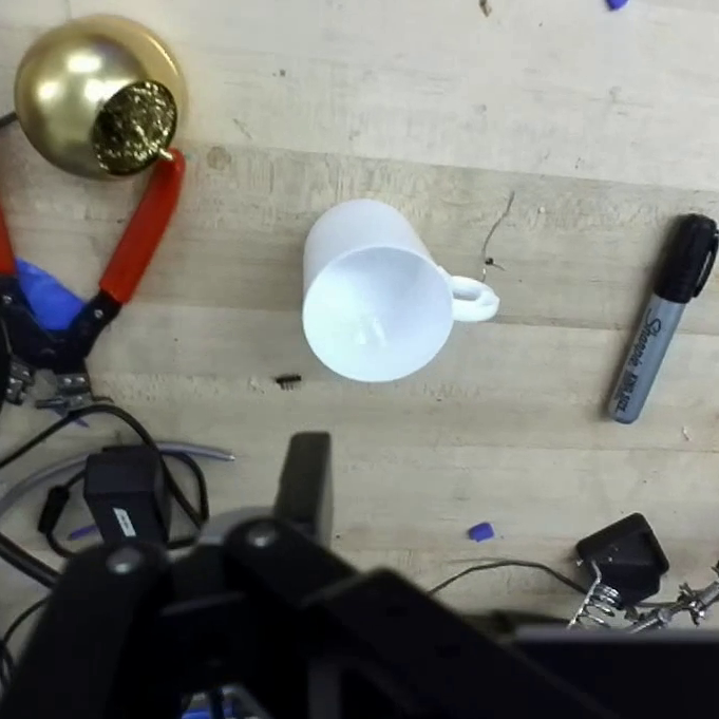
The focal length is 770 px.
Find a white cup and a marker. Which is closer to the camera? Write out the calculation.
White cup: pixel (372, 307), depth ~ 36.8 cm
Marker: pixel (657, 321), depth ~ 46.9 cm
Comparison: 36.8 < 46.9
Closer: white cup
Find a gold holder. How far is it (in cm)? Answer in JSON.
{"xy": [81, 96], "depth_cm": 31.6}
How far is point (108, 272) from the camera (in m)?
0.41
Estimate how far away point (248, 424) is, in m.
0.49
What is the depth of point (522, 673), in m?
0.08
